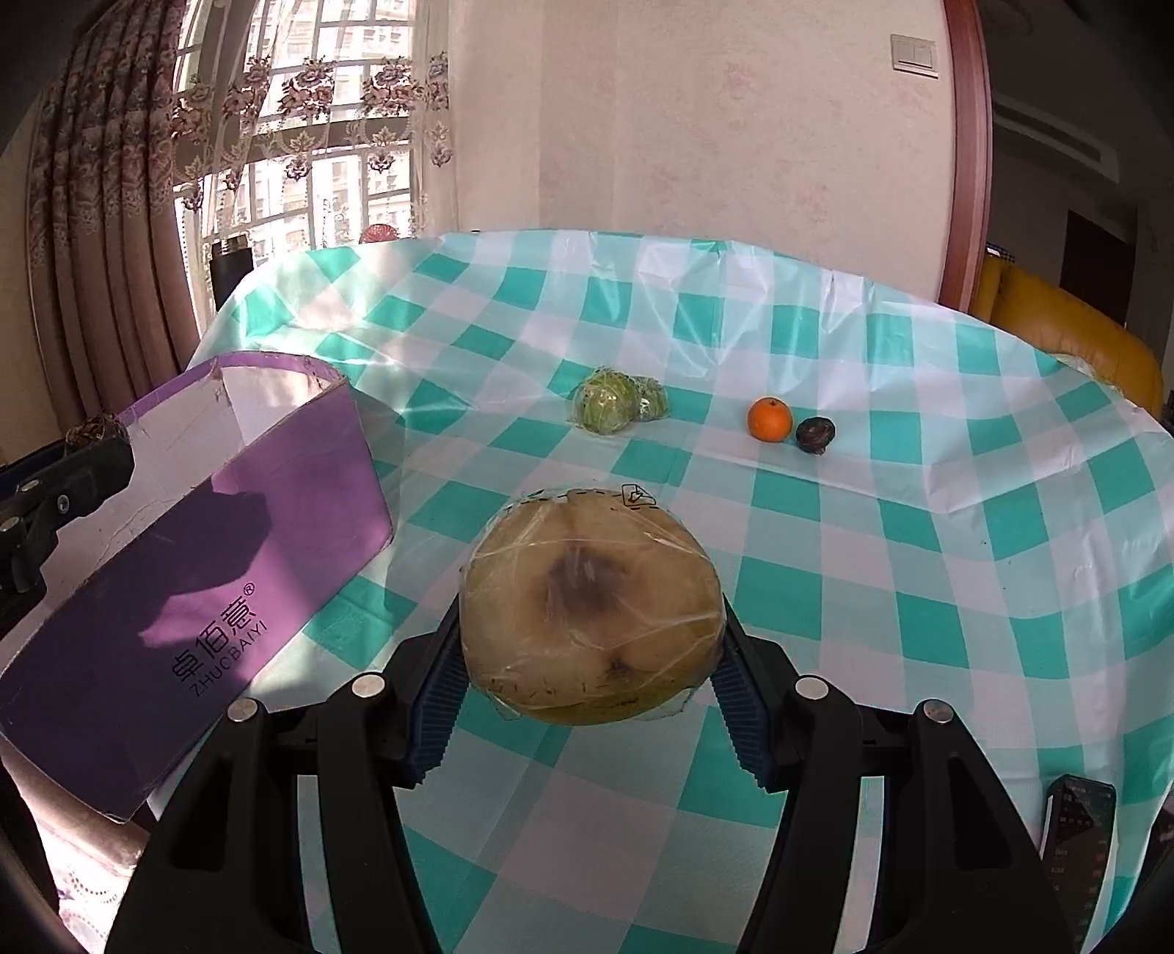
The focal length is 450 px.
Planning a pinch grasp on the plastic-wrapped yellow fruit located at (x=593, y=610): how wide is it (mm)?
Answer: 61
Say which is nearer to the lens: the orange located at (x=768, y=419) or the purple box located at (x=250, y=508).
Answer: purple box
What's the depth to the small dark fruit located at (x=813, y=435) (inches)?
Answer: 15.0
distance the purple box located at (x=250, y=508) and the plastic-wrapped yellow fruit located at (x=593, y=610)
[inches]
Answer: 7.2
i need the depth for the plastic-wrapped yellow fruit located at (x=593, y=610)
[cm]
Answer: 9.4
